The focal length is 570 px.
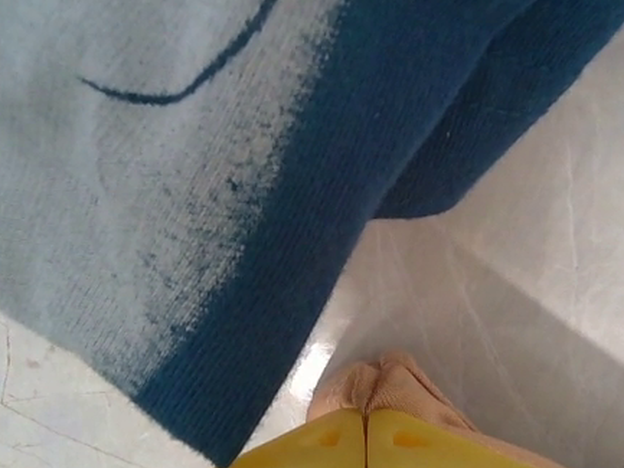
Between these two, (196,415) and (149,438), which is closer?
(196,415)

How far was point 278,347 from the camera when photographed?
0.062 m

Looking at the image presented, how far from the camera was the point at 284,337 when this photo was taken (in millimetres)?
61

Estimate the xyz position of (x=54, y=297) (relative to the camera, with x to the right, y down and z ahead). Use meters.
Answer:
(-0.028, 0.007, 0.064)

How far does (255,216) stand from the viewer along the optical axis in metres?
0.054

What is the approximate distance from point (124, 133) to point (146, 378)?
0.028 meters

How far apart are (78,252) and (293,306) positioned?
0.075 feet

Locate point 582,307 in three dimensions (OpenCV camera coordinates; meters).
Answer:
(0.055, 0.015, 0.110)

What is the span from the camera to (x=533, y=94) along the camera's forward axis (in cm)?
6.8

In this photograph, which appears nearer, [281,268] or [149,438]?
[281,268]

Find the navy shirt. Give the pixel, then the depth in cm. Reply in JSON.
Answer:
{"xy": [515, 41], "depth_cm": 6.3}

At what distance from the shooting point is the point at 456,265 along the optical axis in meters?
0.112

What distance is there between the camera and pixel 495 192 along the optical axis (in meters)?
0.106

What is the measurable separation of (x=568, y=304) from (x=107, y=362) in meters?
0.087

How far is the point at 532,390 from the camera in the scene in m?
0.117

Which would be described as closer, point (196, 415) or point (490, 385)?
point (196, 415)

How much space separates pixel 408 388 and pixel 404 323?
1.3 cm

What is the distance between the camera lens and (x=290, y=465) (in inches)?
2.85
